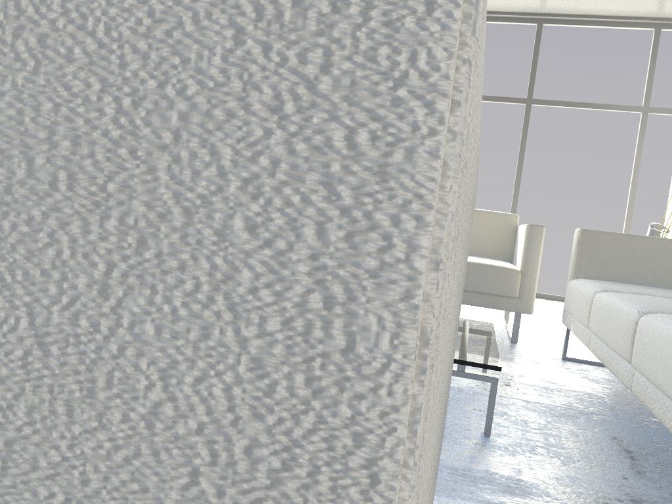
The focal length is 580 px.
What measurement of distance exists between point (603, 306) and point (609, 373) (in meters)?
0.76

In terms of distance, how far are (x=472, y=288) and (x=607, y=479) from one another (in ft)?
5.28

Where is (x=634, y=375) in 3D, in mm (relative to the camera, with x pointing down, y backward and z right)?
(310, -1468, 754)

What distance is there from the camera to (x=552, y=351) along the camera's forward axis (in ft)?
9.08

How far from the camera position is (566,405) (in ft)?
6.11

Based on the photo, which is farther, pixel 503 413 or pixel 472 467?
pixel 503 413

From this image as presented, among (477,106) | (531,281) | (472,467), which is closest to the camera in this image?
(477,106)

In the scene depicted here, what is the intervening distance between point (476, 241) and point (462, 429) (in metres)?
2.07

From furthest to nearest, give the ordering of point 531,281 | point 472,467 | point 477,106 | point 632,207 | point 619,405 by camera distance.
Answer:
point 632,207
point 531,281
point 619,405
point 472,467
point 477,106

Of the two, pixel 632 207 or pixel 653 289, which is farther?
pixel 632 207

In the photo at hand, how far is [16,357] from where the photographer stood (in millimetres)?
185

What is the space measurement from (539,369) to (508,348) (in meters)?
0.35

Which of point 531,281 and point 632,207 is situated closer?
point 531,281

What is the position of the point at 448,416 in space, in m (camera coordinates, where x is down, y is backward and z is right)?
(0.45, -1.60, 0.31)

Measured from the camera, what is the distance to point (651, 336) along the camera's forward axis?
1.32 m

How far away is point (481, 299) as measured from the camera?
2879 mm

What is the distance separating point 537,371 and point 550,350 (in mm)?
554

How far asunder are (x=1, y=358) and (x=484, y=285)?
2804mm

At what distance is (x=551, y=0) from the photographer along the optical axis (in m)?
4.82

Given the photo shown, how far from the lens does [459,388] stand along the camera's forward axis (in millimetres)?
1902

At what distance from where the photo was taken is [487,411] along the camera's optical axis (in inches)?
58.3

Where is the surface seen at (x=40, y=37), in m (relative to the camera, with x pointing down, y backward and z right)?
(-0.07, -0.18, -0.09)

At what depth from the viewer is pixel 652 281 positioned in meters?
2.50
